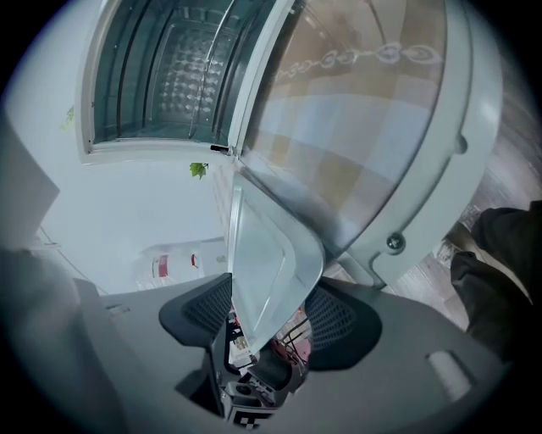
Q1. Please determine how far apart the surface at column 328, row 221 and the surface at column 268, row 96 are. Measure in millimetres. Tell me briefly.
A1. Looks like 169 mm.

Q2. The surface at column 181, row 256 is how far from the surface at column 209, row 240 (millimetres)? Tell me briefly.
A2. About 222 mm, straight-line.

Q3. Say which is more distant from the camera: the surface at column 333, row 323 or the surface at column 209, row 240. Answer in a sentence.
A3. The surface at column 209, row 240 is deeper.

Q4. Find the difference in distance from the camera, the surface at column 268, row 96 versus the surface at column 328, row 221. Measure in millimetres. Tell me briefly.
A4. Approximately 50 mm.

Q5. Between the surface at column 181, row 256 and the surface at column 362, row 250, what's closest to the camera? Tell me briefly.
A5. Looks like the surface at column 362, row 250.

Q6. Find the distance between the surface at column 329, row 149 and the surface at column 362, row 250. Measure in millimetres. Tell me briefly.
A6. 65 mm or so.

